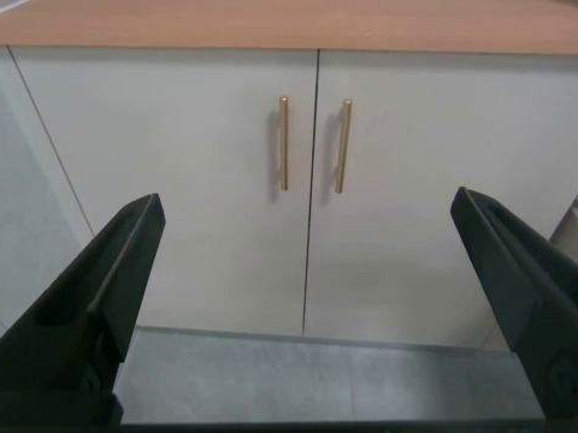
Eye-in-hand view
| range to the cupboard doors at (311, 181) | 59.2 cm. |
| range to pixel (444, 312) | 78.8 cm. |
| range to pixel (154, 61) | 48.2 cm. |
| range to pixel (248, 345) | 97.4 cm. |
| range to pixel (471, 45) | 44.5 cm. |
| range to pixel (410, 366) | 92.9 cm. |
